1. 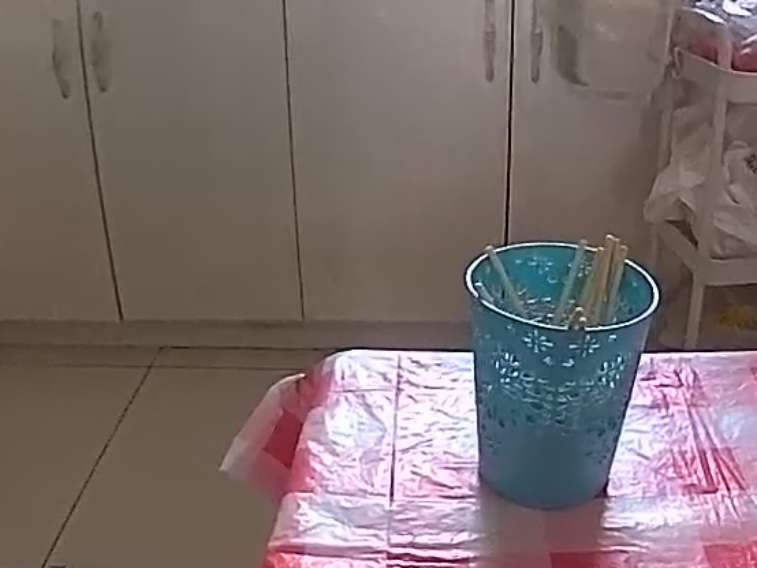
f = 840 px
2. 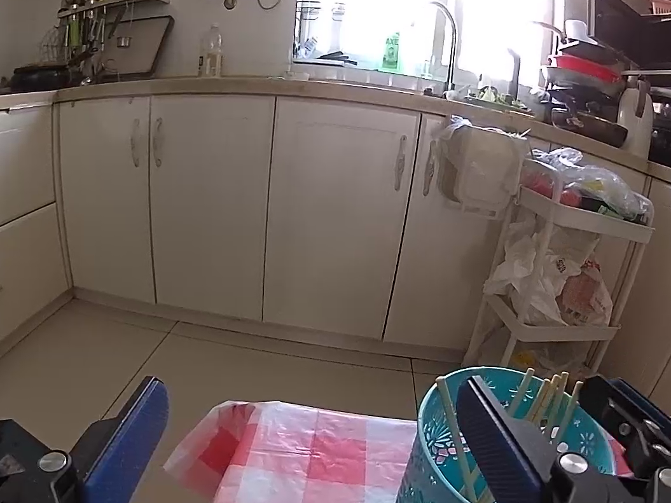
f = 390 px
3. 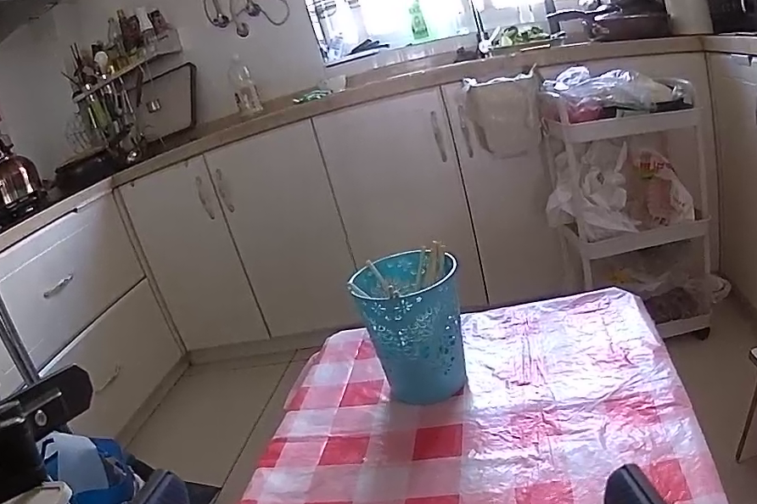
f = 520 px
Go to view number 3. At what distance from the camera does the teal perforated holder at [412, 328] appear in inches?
23.1 inches
